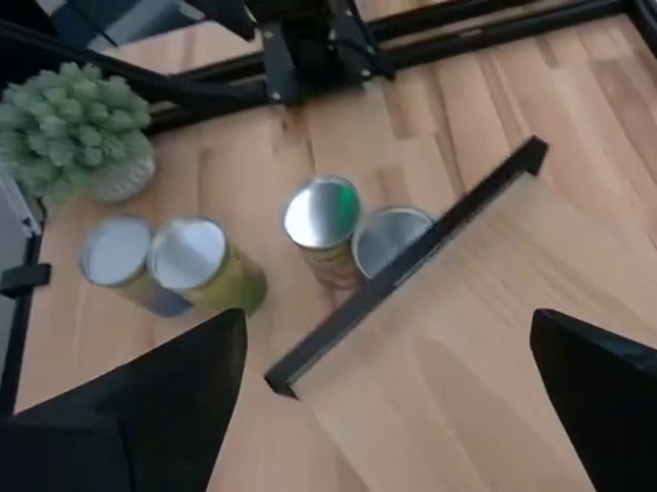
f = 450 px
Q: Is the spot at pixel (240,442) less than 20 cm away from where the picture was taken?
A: no
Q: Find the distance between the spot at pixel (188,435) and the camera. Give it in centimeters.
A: Approximately 7.7 cm.
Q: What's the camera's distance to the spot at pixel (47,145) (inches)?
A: About 16.9 in from the camera.
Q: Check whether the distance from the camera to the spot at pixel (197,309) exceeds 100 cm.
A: no
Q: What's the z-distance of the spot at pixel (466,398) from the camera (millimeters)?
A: Roughly 228 mm from the viewpoint.
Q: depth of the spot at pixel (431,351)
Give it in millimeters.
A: About 242 mm from the camera.
